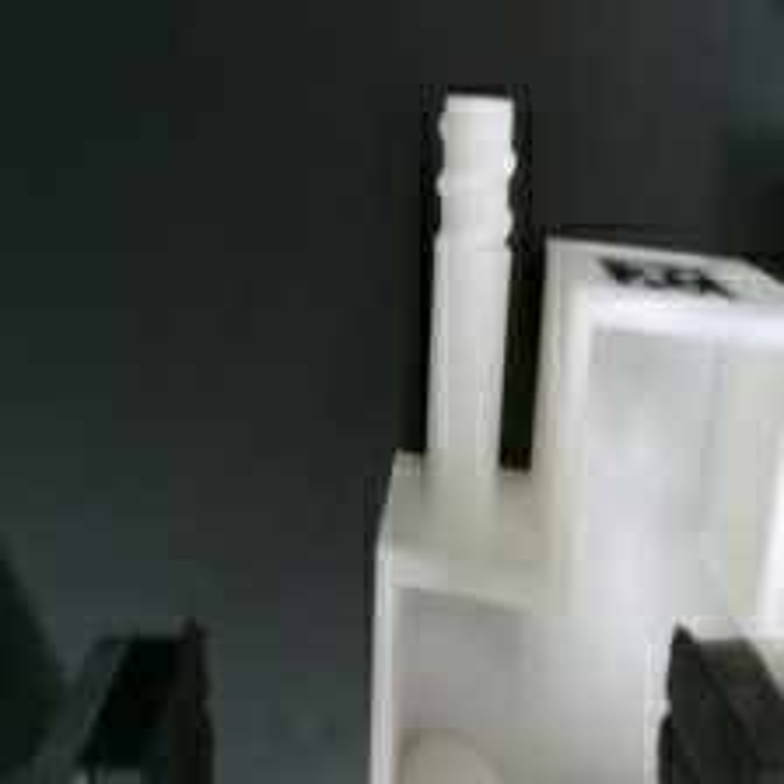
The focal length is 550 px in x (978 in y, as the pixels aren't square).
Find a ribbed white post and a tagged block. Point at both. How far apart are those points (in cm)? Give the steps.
Ribbed white post: at (481, 264), depth: about 10.2 cm
Tagged block: at (666, 386), depth: about 12.0 cm
Offset across the image: about 4.5 cm
Depth offset = 12.0 - 10.2 = 1.8 cm
Distance = sqrt(offset across the image^2 + depth offset^2) = sqrt(4.5^2 + 1.8^2) = 4.8 cm
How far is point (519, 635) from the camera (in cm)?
13.3
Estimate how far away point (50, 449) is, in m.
0.143
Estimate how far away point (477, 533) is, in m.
0.109
